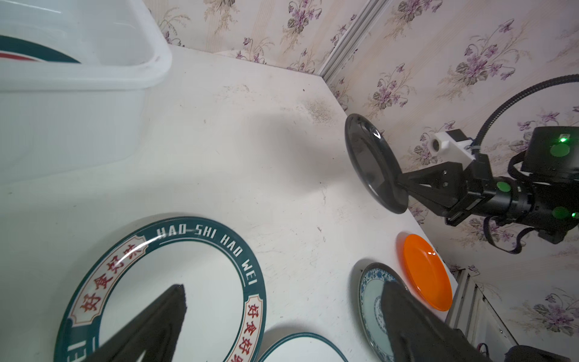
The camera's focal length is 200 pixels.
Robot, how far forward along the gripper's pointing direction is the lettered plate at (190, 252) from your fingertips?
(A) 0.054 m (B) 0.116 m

(B) 0.116 m

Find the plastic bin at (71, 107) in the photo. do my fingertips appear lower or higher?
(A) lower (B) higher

(A) lower

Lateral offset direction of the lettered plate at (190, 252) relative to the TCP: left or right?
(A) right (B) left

(B) left

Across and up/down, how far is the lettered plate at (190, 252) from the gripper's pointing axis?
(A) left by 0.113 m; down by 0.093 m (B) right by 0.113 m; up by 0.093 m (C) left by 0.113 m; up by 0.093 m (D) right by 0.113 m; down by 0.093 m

(A) left by 0.113 m; down by 0.093 m

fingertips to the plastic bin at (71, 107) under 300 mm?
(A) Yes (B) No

(A) Yes

